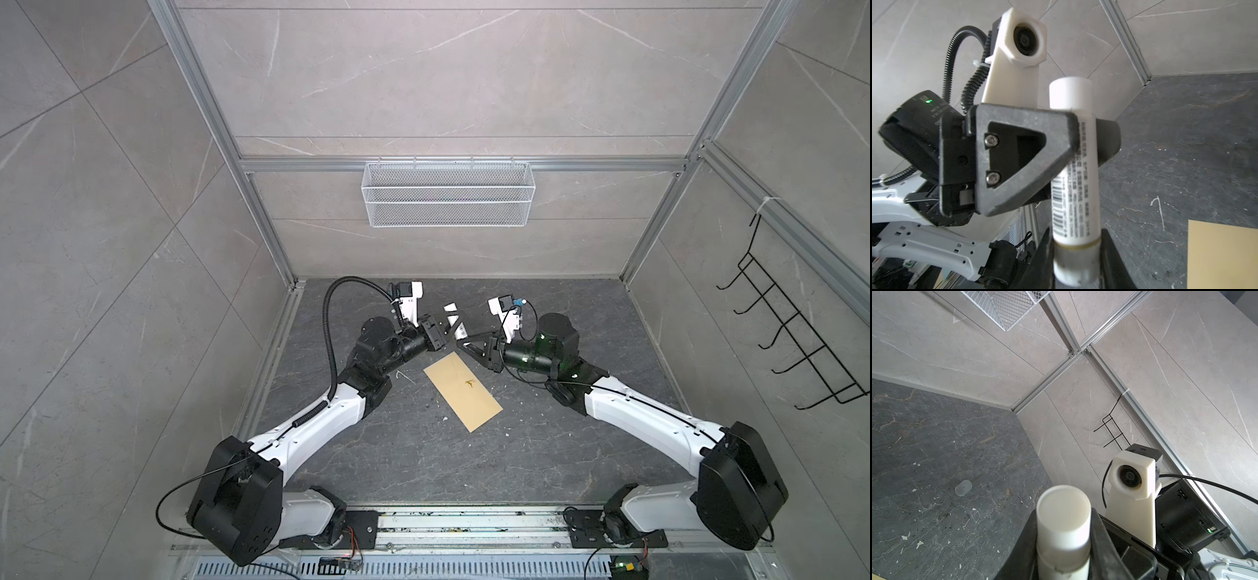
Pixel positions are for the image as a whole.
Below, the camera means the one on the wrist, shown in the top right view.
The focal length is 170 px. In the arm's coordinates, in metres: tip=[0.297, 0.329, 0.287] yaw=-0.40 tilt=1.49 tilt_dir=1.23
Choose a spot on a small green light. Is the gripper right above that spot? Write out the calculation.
Small green light: at (929, 101)
Where the gripper would land: (1076, 235)
Gap right in the picture ≈ -0.090 m
Gap up in the picture ≈ 0.103 m
Picture right, in the arm's axes = (cos(yaw), sin(yaw)) = (cos(-0.40), sin(-0.40)) = (0.921, -0.389)
Picture up, in the arm's axes = (-sin(yaw), cos(yaw)) = (0.389, 0.921)
Move = gap right × picture right + gap up × picture up = -0.090 × (0.921, -0.389) + 0.103 × (0.389, 0.921) = (-0.043, 0.130) m
Target = tip + move = (0.297, 0.329) + (-0.043, 0.130) = (0.254, 0.459) m
Length of the move = √((-0.043)² + 0.130²) = 0.137 m
Lined up (within 0.02 m)? 0.137 ≥ 0.02, so no
